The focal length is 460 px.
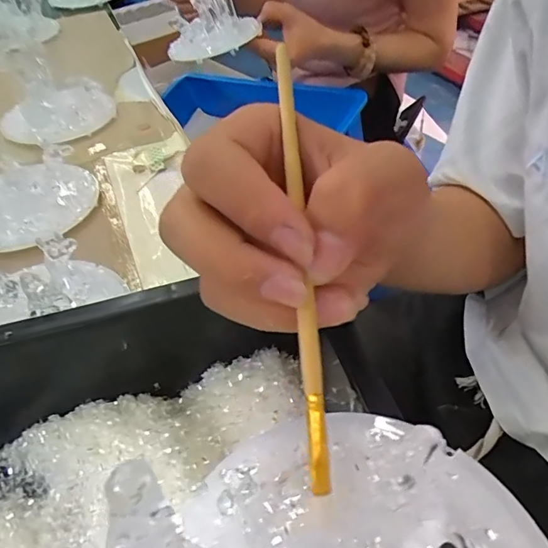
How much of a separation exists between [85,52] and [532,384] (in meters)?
0.868

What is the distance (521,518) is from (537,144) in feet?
0.716

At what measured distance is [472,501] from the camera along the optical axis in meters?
0.148

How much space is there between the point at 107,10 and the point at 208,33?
39.1 centimetres

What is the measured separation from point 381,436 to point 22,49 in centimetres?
59.3

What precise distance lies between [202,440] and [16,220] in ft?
0.914

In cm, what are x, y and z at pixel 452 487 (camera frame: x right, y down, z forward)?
(6.0, 7.1, 15.3)

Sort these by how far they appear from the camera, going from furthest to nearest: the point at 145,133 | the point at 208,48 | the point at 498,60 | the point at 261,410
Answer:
the point at 208,48 → the point at 145,133 → the point at 498,60 → the point at 261,410

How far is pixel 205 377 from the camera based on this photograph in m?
0.266

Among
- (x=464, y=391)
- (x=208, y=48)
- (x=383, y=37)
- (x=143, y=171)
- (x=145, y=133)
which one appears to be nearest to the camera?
(x=464, y=391)

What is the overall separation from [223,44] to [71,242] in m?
0.367

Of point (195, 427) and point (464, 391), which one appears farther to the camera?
point (464, 391)

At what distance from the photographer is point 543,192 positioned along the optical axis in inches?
10.89

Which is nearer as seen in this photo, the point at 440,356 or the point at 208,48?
the point at 440,356

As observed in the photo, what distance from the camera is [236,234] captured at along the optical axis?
14.6 centimetres

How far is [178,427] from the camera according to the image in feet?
0.812

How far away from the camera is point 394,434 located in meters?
0.169

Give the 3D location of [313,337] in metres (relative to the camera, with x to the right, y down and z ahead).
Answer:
(0.013, 0.020, 0.148)

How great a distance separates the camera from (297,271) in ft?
0.468

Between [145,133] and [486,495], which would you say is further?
[145,133]

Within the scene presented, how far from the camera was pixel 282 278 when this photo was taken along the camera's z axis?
0.142 meters

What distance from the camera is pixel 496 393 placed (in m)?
0.345

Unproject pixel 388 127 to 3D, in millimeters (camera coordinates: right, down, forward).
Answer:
(203, -259, 808)
